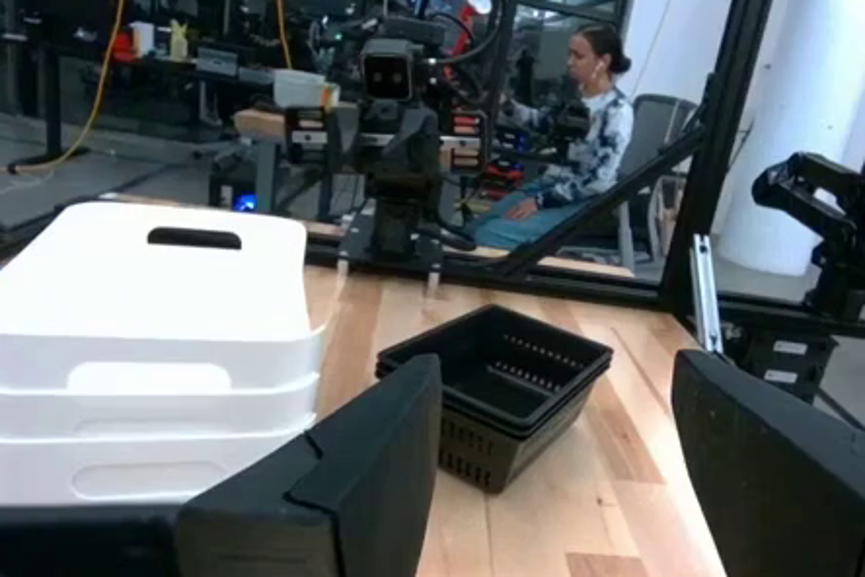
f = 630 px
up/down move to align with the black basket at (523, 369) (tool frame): down: 20 cm
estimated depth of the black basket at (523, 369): 52 cm
